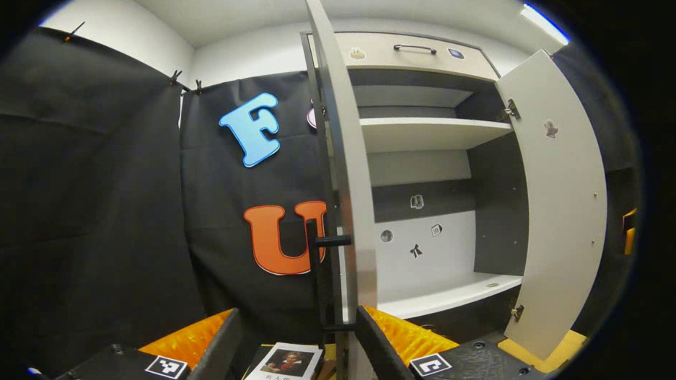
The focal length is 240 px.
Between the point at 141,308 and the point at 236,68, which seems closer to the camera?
the point at 141,308

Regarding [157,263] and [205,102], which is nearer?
[157,263]

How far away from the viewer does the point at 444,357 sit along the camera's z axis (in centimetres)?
6.3

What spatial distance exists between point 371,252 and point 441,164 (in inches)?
25.18

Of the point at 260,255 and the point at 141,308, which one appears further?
the point at 260,255

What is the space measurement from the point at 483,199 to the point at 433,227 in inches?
7.73

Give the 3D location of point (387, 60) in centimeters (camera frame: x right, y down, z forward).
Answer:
(12.0, -32.6, 43.3)

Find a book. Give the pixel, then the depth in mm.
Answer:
[284, 370], 413 mm

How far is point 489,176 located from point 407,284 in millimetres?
454

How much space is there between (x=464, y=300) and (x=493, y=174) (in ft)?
1.325

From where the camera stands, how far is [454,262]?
0.662m

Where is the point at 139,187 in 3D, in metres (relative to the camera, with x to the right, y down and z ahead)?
(-0.671, -0.030, 0.578)

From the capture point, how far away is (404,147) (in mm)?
625

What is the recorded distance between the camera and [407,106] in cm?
70.5

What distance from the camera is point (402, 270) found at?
655 millimetres

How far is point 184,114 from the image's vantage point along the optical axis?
830 mm

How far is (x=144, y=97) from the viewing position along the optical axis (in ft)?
1.968

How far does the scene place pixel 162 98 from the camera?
0.700 m
